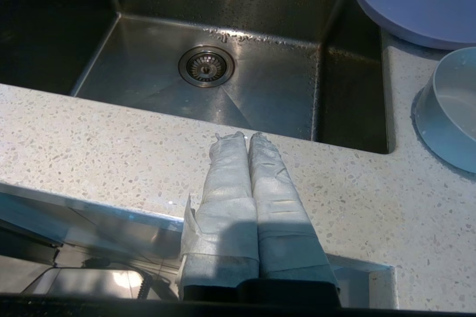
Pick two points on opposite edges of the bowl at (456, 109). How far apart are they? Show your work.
Physical size ≈ 10.6 cm
Opposite edges: (456, 50), (456, 166)
Size in the image = 166 - 50 = 116 px
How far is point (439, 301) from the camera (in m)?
0.200
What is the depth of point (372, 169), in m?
0.251
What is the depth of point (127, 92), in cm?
57.5
